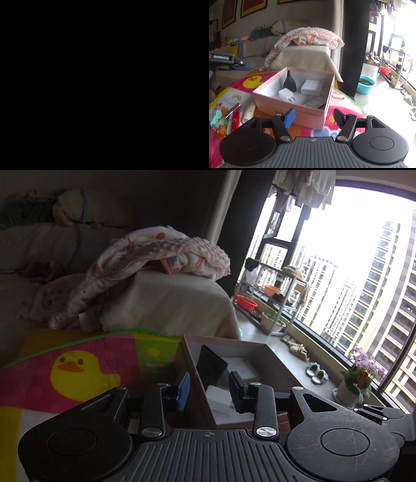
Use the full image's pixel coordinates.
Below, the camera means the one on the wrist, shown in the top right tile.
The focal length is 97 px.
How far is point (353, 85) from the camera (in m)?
1.103
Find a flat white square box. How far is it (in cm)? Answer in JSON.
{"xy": [311, 87], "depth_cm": 32.8}
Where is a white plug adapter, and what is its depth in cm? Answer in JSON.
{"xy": [286, 95], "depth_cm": 29.8}
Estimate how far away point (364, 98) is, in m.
1.208
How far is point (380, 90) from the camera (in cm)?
138.8
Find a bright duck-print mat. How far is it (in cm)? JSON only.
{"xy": [251, 80], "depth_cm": 41.2}
